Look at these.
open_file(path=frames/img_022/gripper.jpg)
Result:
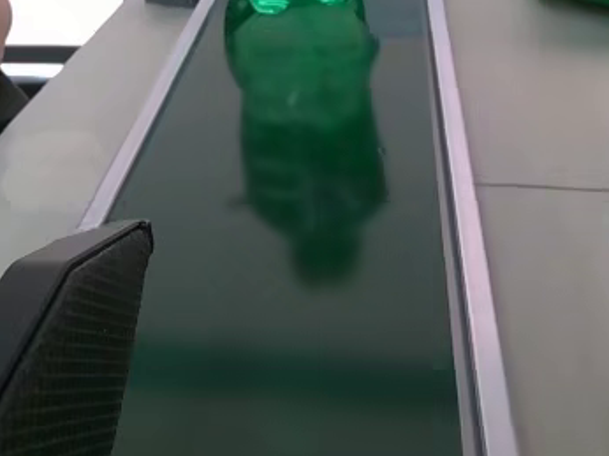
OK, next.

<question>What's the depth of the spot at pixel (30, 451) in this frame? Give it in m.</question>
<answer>roughly 0.065 metres</answer>
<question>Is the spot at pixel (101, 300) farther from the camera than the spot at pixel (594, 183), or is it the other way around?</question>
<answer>the spot at pixel (594, 183)</answer>
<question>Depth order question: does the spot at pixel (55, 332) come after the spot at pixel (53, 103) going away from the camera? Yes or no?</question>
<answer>no</answer>
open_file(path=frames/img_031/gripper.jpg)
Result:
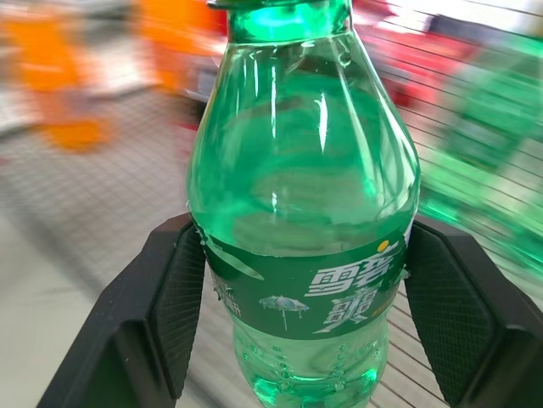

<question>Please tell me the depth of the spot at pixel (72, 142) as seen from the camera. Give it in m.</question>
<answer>roughly 0.311 metres</answer>
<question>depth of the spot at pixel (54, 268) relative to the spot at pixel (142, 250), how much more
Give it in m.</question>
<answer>roughly 0.158 metres</answer>
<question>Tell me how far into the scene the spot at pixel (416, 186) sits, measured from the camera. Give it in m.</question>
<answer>roughly 0.075 metres</answer>
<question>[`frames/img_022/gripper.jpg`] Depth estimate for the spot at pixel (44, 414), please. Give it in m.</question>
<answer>roughly 0.068 metres</answer>
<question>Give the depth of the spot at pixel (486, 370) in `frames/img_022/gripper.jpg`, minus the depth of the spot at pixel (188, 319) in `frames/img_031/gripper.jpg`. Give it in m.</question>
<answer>0.048 metres</answer>
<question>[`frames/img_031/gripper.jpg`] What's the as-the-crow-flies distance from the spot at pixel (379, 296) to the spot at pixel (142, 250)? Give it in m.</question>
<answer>roughly 0.056 metres</answer>
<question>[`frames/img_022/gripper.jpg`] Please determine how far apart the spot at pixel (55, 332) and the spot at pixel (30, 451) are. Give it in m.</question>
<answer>roughly 0.011 metres</answer>
